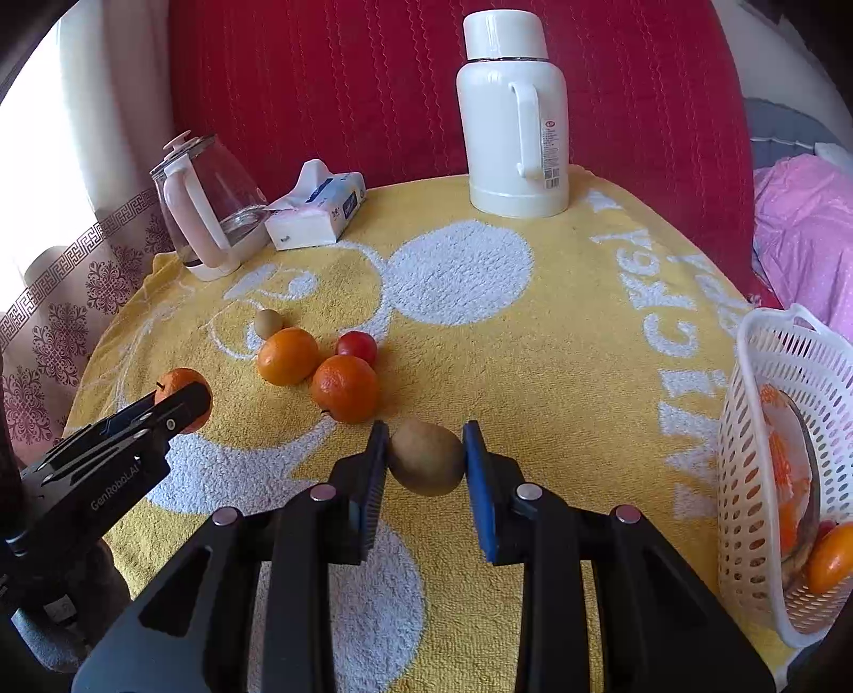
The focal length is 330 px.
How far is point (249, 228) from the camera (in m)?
0.37
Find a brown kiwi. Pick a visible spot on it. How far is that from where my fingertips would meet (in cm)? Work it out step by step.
Where the fingertips would meet: pixel (424, 440), depth ≈ 12.9 cm
Brown kiwi: pixel (427, 464), depth ≈ 10.7 cm
Forward = object depth - fingertip depth = 10.7 - 12.9 = -2.2 cm
Right of the fingertips ≈ 0.1 cm
Down from the fingertips ≈ 0.3 cm
Total distance = sqrt(forward^2 + right^2 + down^2) = sqrt((-2.2)^2 + 0.1^2 + 0.3^2) = 2.2 cm
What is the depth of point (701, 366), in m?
0.16
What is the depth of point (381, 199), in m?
0.42
